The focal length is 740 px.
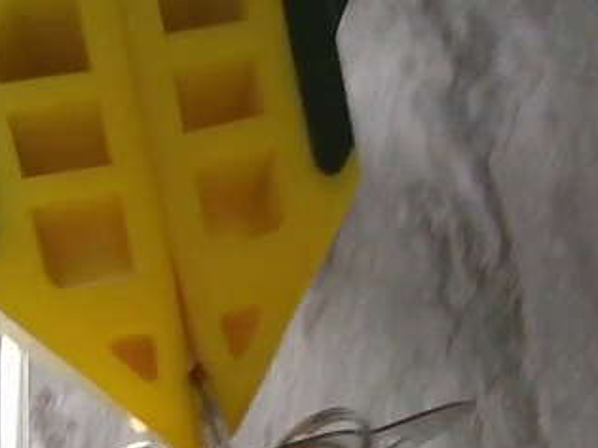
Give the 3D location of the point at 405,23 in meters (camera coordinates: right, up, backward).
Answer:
(0.088, 0.168, -0.638)

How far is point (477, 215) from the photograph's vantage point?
0.54 meters

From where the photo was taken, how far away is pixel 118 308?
84 millimetres

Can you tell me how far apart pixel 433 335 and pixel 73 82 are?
16.30 inches

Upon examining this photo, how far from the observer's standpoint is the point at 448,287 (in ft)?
1.63

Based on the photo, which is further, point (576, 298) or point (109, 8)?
point (576, 298)

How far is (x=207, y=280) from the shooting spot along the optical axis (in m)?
0.09

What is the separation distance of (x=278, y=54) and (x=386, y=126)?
483 millimetres

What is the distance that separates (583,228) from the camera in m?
0.55

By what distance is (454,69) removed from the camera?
2.031 ft

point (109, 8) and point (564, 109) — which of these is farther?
point (564, 109)

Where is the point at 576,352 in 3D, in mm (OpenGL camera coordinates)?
(180, -84, -490)

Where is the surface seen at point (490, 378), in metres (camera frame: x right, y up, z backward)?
(0.119, -0.097, -0.465)

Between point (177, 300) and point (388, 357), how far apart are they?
0.38 meters

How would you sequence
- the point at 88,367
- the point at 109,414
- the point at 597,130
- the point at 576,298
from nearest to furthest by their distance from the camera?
1. the point at 88,367
2. the point at 109,414
3. the point at 576,298
4. the point at 597,130

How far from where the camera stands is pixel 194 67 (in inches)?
3.45

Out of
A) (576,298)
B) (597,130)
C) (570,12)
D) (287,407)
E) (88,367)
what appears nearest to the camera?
(88,367)

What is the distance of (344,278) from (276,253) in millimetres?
395

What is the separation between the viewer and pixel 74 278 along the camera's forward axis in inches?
3.59

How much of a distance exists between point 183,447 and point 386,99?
1.691 ft

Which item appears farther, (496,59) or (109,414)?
(496,59)

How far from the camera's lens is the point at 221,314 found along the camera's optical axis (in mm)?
88
